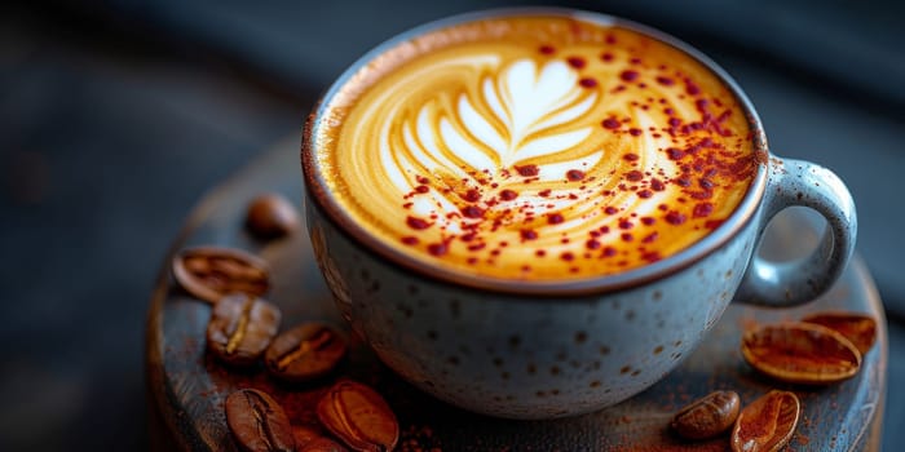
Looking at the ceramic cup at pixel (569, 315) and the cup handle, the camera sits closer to the ceramic cup.
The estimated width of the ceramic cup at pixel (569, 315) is 8.4 centimeters.
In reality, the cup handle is 1.7 centimeters wide.
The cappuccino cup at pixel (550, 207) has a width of 7.1 centimeters.
